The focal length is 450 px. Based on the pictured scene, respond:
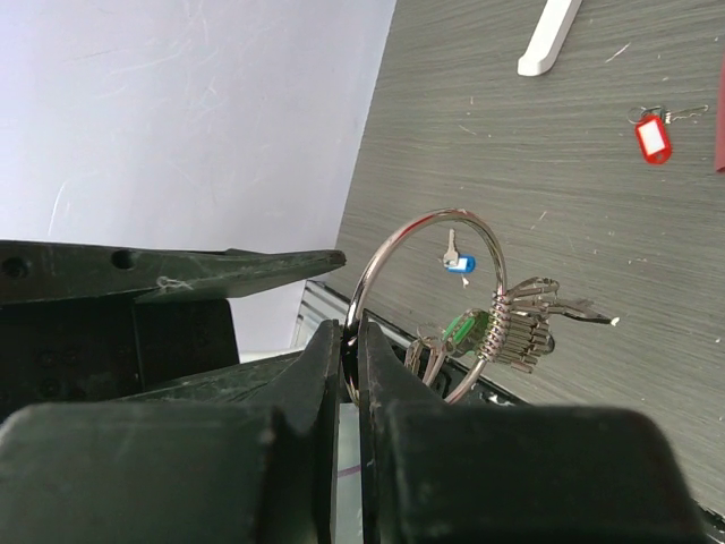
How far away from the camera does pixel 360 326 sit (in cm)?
13.5

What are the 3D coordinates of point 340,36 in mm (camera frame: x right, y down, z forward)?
(-28, -425, 781)

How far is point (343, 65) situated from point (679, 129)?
570 millimetres

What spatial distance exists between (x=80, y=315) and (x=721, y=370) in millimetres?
437

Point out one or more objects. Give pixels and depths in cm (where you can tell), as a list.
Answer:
- red-tagged key (653,137): 40.4 cm
- green tag (462,330)
- keyring (421,221)

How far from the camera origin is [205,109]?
0.700 m

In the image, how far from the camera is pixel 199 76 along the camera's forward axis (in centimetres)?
68.2

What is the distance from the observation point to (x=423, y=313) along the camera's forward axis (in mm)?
624

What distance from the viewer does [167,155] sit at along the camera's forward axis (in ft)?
2.263

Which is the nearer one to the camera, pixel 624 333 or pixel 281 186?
pixel 624 333

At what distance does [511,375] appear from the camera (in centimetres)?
49.9

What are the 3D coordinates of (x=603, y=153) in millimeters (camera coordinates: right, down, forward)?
(248, -124, 444)

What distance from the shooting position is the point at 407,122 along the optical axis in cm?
70.0

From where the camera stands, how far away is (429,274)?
0.622 m

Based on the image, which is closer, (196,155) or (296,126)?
(196,155)

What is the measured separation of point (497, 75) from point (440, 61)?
0.406 feet

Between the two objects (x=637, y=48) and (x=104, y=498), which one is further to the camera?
(x=637, y=48)

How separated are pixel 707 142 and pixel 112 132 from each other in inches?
28.04
